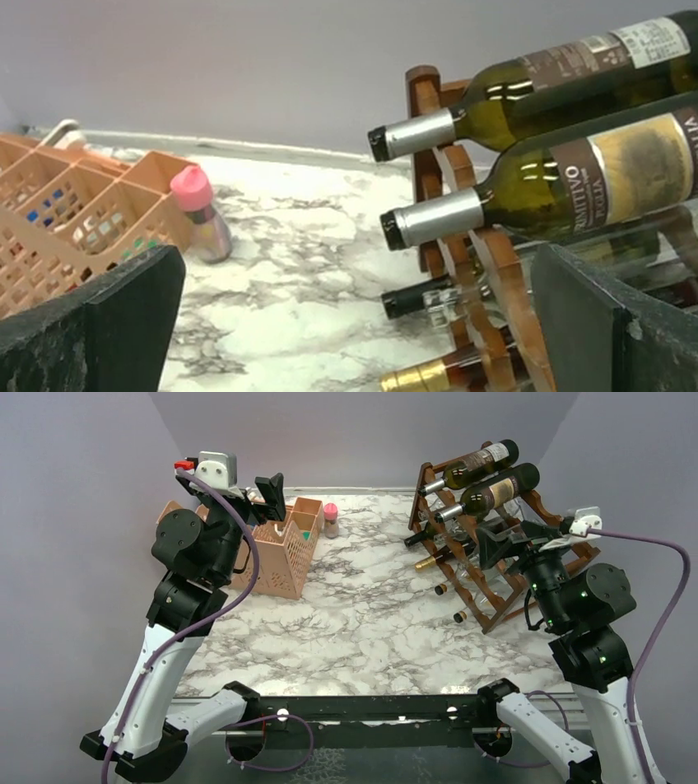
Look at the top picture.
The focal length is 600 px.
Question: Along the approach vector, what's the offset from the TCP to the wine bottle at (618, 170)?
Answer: 17 cm

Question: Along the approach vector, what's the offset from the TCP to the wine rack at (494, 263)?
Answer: 12 cm

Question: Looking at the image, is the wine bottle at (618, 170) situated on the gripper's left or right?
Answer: Right

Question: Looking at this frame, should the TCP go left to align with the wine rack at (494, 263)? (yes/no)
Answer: No

